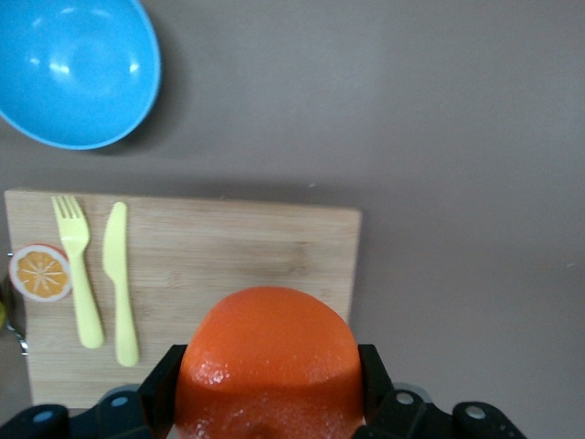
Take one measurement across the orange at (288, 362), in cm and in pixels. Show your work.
Actual size ≈ 6.7 cm
Edge pixels: (182, 362), (359, 362)
Size in pixels = 359 - 182 = 177 px
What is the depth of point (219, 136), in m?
0.333
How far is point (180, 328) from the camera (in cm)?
36.5
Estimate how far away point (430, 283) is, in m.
0.390
